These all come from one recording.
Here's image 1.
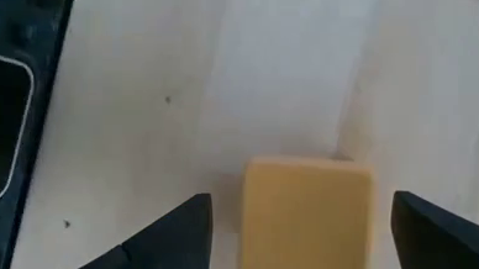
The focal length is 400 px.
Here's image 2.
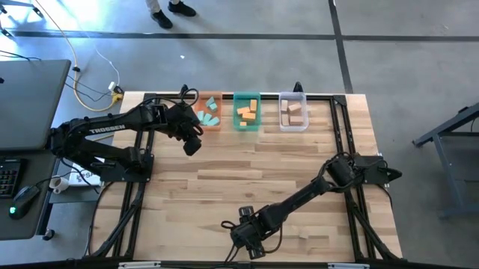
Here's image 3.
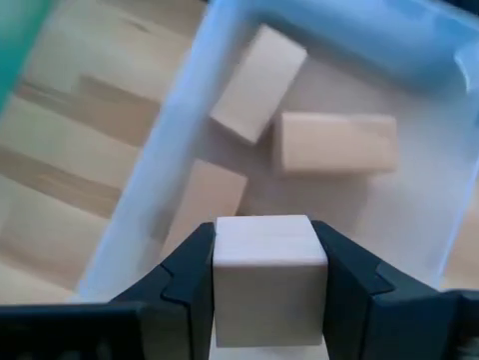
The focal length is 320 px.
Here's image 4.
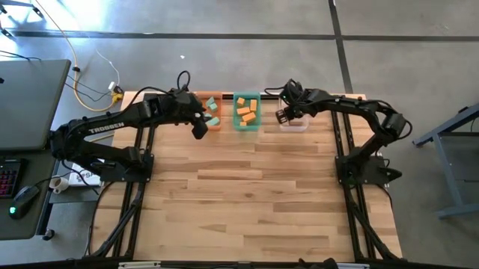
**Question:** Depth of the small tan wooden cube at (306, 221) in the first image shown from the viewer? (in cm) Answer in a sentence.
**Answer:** Relative to the camera, the small tan wooden cube at (306, 221) in the first image shown sits at a depth of 9.3 cm.

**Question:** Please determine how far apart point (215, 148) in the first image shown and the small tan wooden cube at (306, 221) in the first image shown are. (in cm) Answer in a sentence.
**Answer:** distance from point (215, 148) in the first image shown to the small tan wooden cube at (306, 221) in the first image shown is roughly 4.4 cm

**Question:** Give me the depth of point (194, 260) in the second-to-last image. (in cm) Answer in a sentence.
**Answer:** From where the picture was taken, point (194, 260) in the second-to-last image is about 7.7 cm away.

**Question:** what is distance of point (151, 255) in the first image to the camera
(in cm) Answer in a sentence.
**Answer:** The scene depth at point (151, 255) in the first image is 7.1 cm.

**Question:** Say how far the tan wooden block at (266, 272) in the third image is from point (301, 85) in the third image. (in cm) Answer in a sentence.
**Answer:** distance from the tan wooden block at (266, 272) in the third image to point (301, 85) in the third image is roughly 14.6 cm

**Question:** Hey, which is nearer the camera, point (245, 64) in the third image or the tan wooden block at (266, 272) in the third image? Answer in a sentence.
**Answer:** From the camera's viewpoint, the closer of point (245, 64) in the third image and the tan wooden block at (266, 272) in the third image is the tan wooden block at (266, 272) in the third image.

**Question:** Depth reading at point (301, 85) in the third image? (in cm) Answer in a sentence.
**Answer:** Seen from the camera, point (301, 85) in the third image lies at a depth of 20.0 cm.

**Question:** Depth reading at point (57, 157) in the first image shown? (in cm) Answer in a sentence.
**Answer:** The scene depth at point (57, 157) in the first image shown is 13.6 cm.

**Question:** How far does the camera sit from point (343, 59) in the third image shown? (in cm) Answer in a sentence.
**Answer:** Point (343, 59) in the third image shown appears at a camera distance of 20.0 cm.

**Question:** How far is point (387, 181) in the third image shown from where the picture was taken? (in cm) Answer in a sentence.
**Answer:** The z-distance from the camera to point (387, 181) in the third image shown is 20.2 cm.

